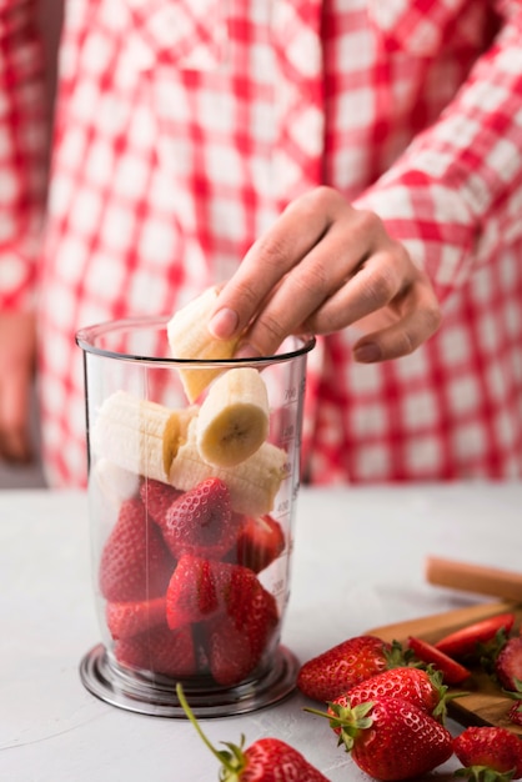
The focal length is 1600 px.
Question: For a two-finger grasp, how wide is the banana slice at [197, 341]?
Answer: 2.9 cm

Question: Which one is deeper in the image, the banana slice at [197, 341] or the strawberry stem at [222, 756]?
Answer: The banana slice

Question: How long is the strawberry stem at [222, 756], measured along its longest visible side?
Answer: 3.9 cm

Question: Can I get the width of the transparent glass cup?
Answer: 8.2 cm

Question: How long is the transparent glass cup physically?
Answer: 16.1 cm

